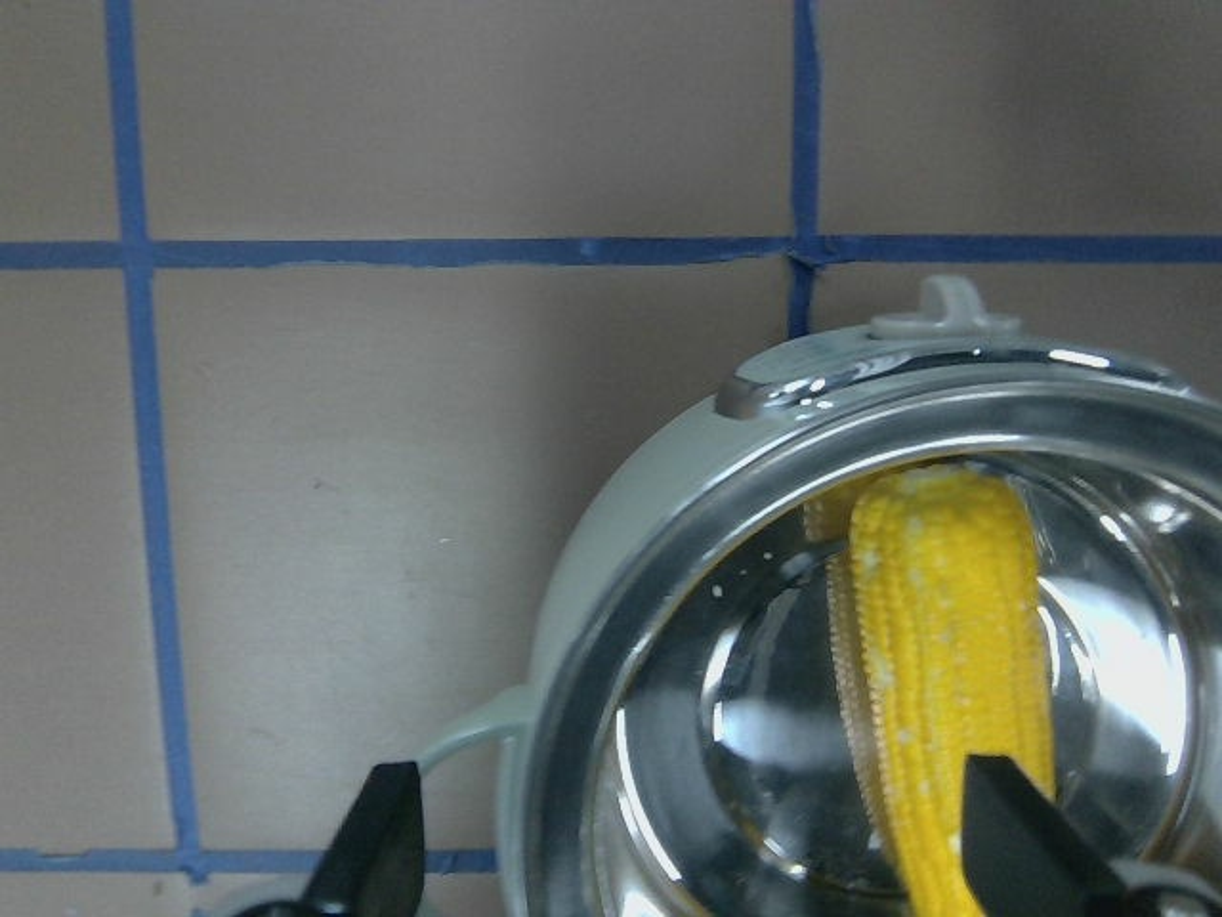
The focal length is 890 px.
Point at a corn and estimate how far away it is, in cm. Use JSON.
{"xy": [940, 654], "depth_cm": 24.3}
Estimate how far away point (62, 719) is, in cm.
34.6
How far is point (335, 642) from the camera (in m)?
0.34
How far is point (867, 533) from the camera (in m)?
0.25
